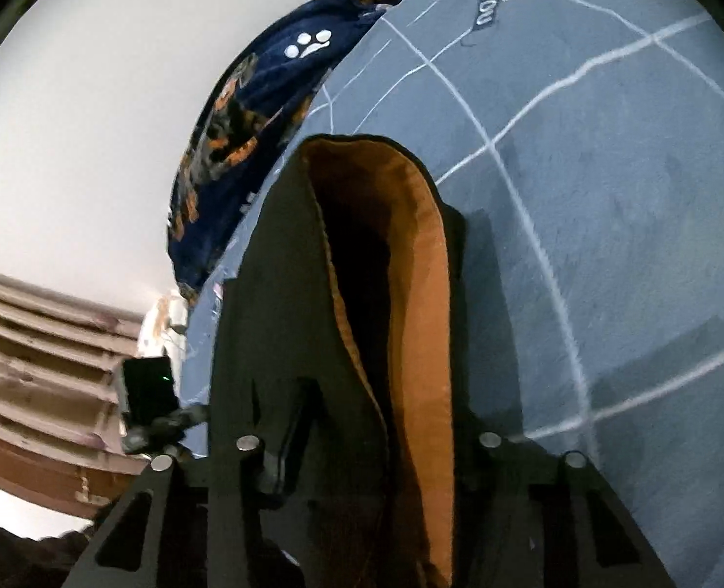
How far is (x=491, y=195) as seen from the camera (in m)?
0.115

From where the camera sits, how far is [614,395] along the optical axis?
61 millimetres

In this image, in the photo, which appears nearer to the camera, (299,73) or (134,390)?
(134,390)

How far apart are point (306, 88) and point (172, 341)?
808mm

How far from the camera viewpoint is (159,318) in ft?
2.918

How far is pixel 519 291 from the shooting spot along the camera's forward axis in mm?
97

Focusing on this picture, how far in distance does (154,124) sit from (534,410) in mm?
765

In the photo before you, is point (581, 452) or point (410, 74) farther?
point (410, 74)

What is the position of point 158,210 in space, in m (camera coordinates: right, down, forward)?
(-0.569, -0.240, 0.679)

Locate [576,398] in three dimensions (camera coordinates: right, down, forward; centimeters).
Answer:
(6.6, 3.1, 7.1)

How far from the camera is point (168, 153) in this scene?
1.781 feet

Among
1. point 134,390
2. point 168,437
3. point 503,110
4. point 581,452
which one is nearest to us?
point 581,452

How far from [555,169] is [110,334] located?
4.915 feet

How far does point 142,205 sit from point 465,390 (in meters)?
0.896

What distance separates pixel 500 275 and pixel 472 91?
112mm

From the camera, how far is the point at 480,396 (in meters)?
0.099

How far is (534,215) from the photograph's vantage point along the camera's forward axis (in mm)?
97

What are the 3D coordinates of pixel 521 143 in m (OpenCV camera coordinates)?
(0.069, -0.066, 0.105)

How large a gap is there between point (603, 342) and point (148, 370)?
406mm

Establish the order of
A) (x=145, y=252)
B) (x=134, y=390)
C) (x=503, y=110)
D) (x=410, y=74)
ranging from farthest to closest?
(x=145, y=252), (x=134, y=390), (x=410, y=74), (x=503, y=110)

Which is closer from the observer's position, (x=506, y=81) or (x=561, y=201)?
(x=561, y=201)

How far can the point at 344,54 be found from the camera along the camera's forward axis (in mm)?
326

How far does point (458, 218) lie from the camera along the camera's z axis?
12.6cm
